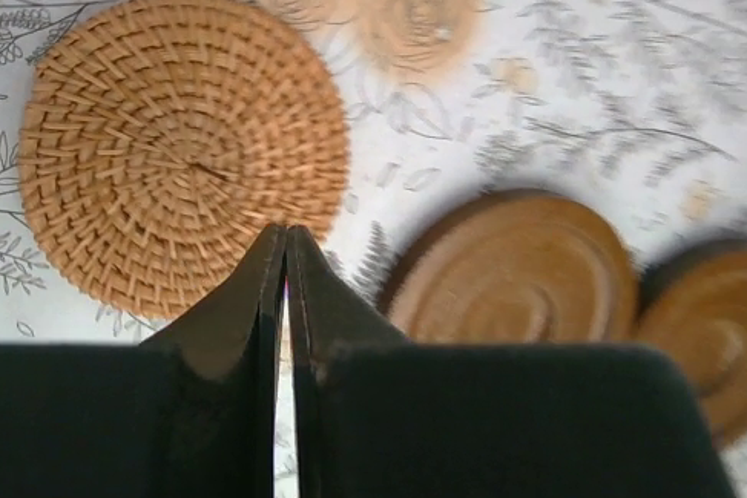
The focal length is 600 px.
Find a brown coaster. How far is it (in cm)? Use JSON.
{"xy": [520, 267], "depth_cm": 21.7}
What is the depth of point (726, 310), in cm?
25.5
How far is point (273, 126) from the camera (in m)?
0.178
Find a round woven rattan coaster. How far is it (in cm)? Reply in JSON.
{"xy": [183, 126], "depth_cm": 17.1}
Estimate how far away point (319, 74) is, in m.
0.181
